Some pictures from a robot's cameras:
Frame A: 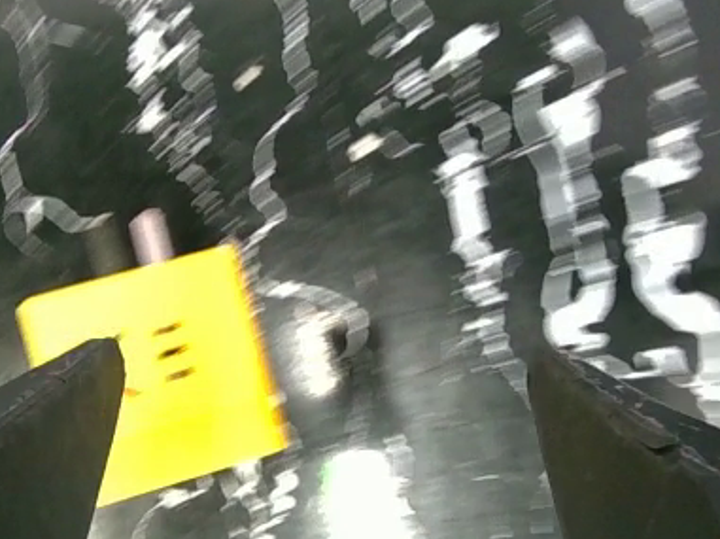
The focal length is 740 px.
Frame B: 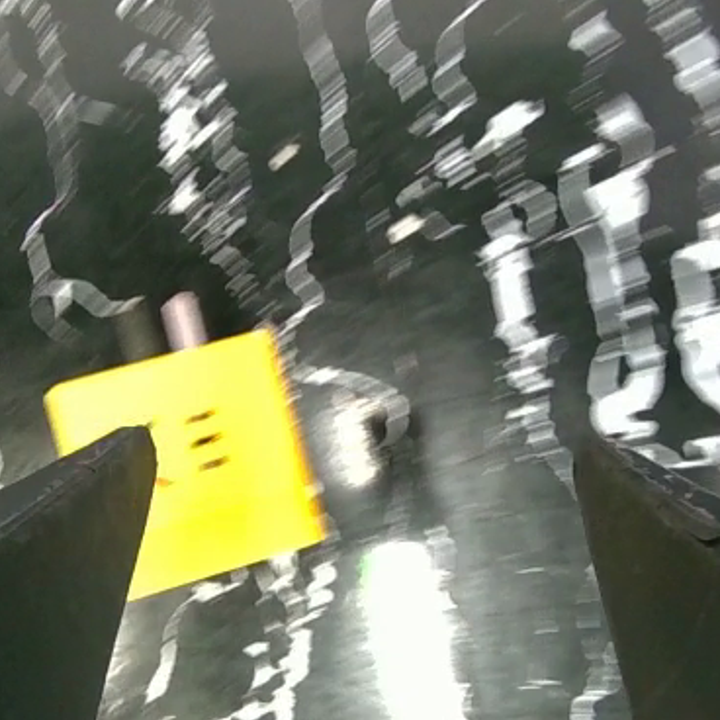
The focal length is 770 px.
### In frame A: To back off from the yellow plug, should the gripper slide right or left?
right

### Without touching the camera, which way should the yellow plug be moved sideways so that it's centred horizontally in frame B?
right

